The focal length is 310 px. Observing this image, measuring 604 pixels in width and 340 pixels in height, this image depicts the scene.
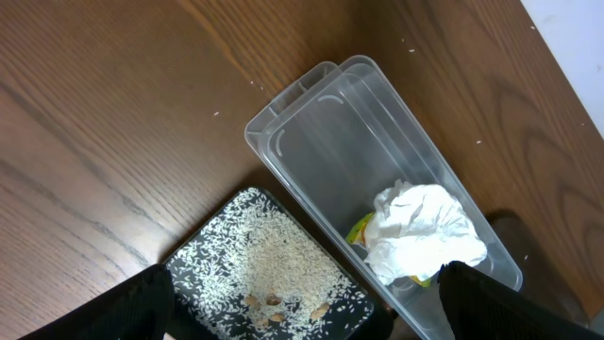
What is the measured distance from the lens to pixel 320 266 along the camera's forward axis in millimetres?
397

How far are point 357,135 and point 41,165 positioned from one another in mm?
356

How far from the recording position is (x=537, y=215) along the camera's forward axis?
46.9 centimetres

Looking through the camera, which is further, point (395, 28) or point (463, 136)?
point (463, 136)

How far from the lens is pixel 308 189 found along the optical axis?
1.264 feet

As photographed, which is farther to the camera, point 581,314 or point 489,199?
point 581,314

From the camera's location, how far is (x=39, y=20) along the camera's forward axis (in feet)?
1.005

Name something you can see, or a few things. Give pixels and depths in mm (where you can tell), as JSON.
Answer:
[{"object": "napkins", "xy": [426, 231], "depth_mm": 347}, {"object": "clear tub", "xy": [329, 142]}]

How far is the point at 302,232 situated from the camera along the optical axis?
387mm

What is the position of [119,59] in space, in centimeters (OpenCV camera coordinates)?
(-19.8, -12.0, 32.5)

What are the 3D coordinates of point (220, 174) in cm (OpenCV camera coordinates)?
(-9.9, 0.4, 36.2)

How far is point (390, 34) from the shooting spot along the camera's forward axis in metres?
0.387

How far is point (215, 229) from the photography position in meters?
0.364

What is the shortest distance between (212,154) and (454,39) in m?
0.349

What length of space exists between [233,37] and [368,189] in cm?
24.7

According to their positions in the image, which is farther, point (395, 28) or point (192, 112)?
point (395, 28)

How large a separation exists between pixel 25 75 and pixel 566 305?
0.806 m

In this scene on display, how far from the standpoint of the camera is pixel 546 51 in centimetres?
43.9
